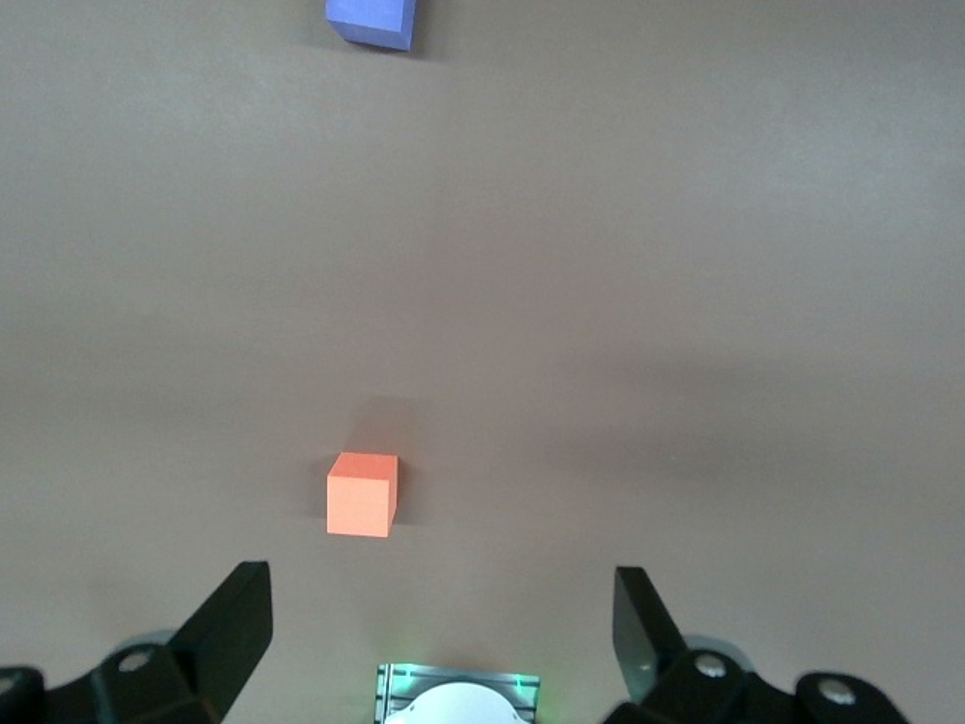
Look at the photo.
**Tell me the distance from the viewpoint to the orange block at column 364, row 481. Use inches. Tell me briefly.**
The orange block at column 364, row 481 sits about 22.2 in away.

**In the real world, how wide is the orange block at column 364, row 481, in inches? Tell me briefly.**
Looks like 2.6 in.

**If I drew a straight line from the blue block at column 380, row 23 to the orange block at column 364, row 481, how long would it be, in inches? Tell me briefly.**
My estimate is 15.6 in.

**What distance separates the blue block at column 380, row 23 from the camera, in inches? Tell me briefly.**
Its depth is about 17.8 in.

